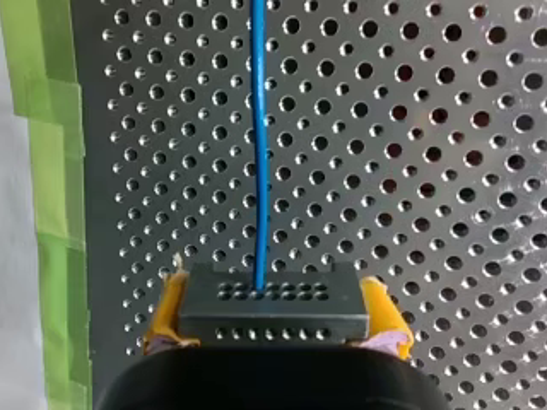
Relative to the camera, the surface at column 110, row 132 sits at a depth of thirteen inches.
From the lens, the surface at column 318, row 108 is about eleven inches away.
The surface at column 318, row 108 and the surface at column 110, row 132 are five inches apart.
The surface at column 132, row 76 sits twelve inches from the camera.
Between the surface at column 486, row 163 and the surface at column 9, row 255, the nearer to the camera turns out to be the surface at column 486, row 163.
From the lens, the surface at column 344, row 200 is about twelve inches away.
